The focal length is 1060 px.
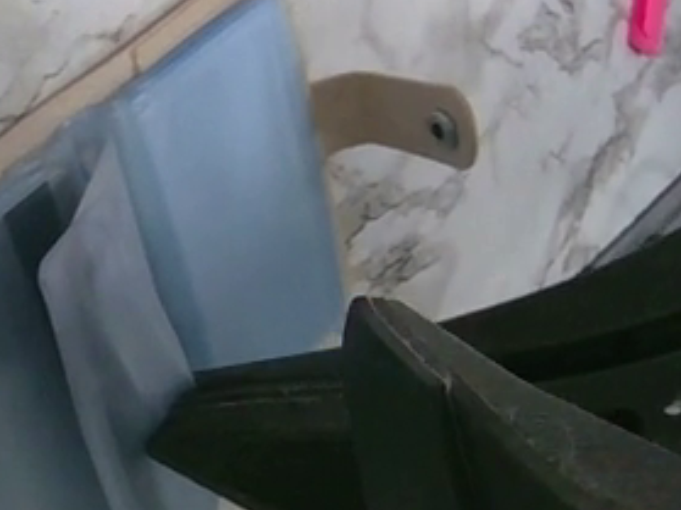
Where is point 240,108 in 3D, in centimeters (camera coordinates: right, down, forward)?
(-2.4, -3.4, 24.6)

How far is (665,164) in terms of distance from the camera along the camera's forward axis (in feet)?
1.940

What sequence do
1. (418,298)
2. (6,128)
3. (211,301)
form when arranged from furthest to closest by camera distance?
(418,298) > (211,301) > (6,128)

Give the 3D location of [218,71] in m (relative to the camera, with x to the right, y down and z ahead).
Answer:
(-0.028, -0.041, 0.237)

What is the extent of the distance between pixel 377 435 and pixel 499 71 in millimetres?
276

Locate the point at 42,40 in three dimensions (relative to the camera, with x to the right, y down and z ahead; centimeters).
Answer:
(-5.8, -4.2, 19.9)

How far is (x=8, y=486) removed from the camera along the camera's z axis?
0.660 ft

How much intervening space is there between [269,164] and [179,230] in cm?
3.7

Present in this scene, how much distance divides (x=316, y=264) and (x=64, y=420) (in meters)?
0.096

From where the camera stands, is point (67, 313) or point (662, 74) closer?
point (67, 313)

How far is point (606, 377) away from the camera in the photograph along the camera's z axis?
6.83 inches

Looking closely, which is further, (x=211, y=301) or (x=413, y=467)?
(x=211, y=301)

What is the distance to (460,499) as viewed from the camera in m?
0.106

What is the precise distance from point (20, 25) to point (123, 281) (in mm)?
53

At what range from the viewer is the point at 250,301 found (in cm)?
26.3

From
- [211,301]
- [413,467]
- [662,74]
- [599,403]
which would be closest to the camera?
[413,467]

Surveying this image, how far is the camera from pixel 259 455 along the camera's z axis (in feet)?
0.631

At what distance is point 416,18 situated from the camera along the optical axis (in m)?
0.332

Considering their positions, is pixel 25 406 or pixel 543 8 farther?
pixel 543 8

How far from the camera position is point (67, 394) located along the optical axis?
210mm

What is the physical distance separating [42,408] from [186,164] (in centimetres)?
6.2

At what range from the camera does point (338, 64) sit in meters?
0.296

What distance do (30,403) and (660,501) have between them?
0.146 meters
